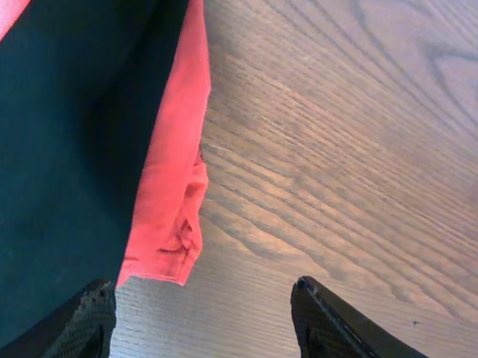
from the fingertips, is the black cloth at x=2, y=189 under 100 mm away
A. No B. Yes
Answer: A.
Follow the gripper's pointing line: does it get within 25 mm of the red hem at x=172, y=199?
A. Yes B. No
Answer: B.
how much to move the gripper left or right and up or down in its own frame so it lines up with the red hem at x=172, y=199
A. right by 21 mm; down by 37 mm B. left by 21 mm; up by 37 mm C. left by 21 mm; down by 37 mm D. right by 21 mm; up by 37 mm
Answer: C.
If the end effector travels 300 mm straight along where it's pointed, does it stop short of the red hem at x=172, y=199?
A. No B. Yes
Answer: A.
